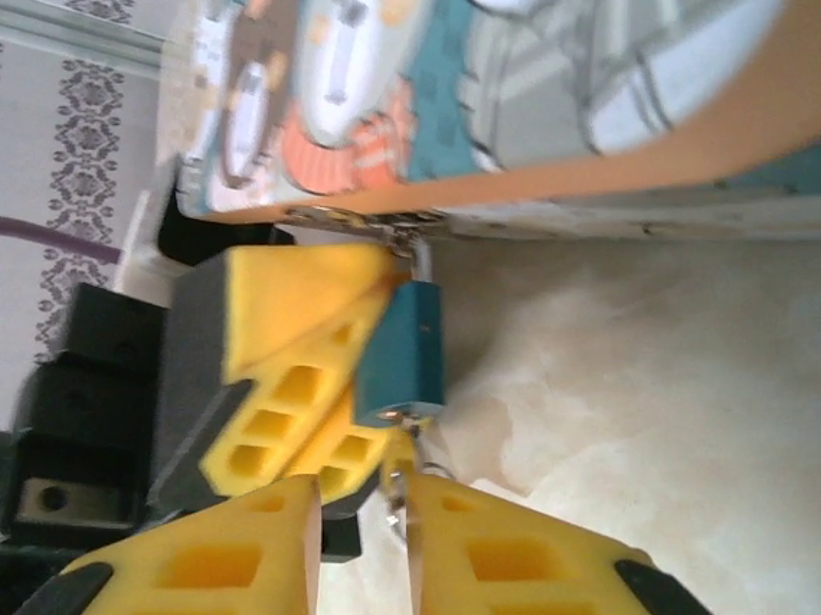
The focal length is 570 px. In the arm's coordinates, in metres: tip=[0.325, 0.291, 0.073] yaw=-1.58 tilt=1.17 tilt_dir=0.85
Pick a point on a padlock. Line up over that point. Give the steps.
Padlock: at (399, 369)
Spot straight below the gripper: (613, 475)
Offset right in the image ≈ -0.006 m
Offset up in the image ≈ 0.023 m
Image right, in the arm's axes = (cos(yaw), sin(yaw)) = (cos(-1.58), sin(-1.58)) = (-0.009, -1.000)
Image up, in the arm's axes = (-sin(yaw), cos(yaw)) = (1.000, -0.009)
Move = offset right × image right + offset up × image up = -0.006 × (-0.009, -1.000) + 0.023 × (1.000, -0.009) = (0.023, 0.006) m
Goal = tip + move = (0.325, 0.291) + (0.023, 0.006) = (0.348, 0.297) m
Distance to move = √(0.023² + 0.006²) = 0.024 m
Already lined up (within 0.02 m)? 0.024 ≥ 0.02, so no
